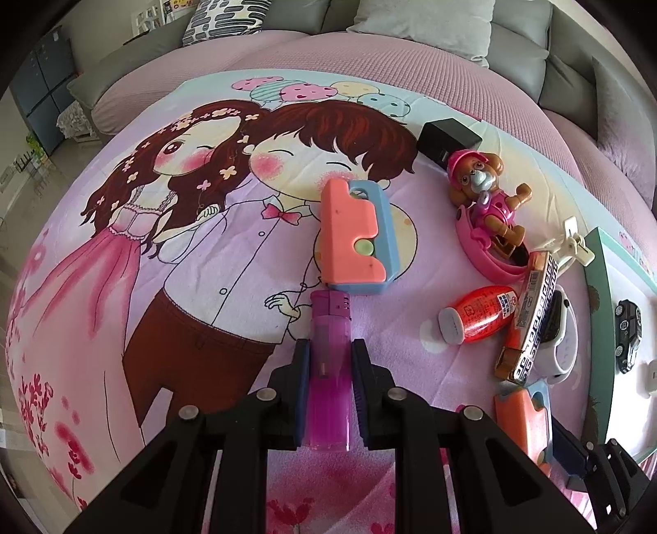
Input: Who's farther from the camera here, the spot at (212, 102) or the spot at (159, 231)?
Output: The more distant is the spot at (212, 102).
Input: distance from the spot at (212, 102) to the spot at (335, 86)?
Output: About 0.145 m, straight-line.
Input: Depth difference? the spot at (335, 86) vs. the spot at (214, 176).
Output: I'd say 0.066 m.
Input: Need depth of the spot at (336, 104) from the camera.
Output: Roughly 0.209 m from the viewpoint.
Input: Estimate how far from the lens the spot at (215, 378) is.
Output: 0.114 m from the camera.
